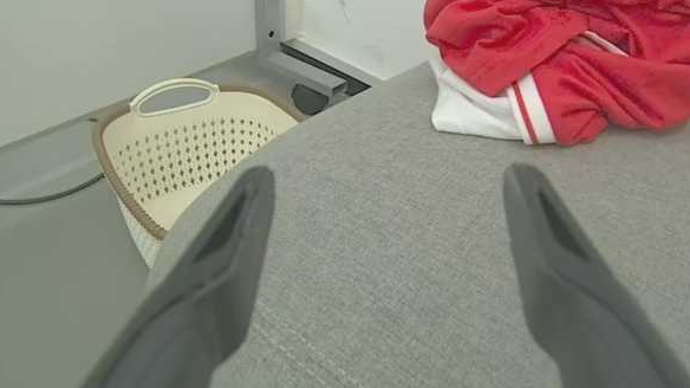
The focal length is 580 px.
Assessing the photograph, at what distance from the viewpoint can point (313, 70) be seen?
1.017 meters

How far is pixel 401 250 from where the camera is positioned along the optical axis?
0.946ft

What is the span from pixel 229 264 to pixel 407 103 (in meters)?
0.328

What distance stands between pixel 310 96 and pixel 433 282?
78.0 cm

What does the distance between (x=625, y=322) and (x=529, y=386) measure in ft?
0.573

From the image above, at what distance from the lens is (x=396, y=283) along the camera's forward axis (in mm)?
275

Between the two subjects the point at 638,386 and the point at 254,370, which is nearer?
the point at 638,386

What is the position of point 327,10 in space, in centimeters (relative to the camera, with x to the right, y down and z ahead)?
(-3.1, -33.4, 103.1)

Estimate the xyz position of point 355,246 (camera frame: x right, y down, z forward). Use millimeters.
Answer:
(5, 27, 296)

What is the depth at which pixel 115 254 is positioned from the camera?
75.1cm

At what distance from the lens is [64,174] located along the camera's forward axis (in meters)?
0.862

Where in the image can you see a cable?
[15,202]

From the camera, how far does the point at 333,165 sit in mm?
346

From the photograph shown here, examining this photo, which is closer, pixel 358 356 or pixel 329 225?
pixel 358 356

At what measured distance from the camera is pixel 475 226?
294mm

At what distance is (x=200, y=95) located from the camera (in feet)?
2.683

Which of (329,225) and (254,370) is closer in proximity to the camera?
(254,370)

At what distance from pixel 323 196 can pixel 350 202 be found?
1.7 cm
